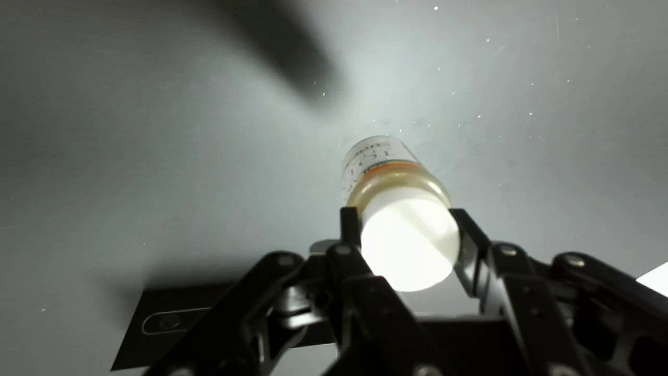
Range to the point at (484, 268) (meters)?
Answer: 0.131 meters
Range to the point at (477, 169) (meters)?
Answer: 0.421 meters
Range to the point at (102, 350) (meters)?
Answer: 0.452 meters
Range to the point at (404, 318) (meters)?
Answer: 0.087 meters
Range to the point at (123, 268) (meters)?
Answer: 0.405 meters
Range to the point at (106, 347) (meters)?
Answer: 0.451 meters
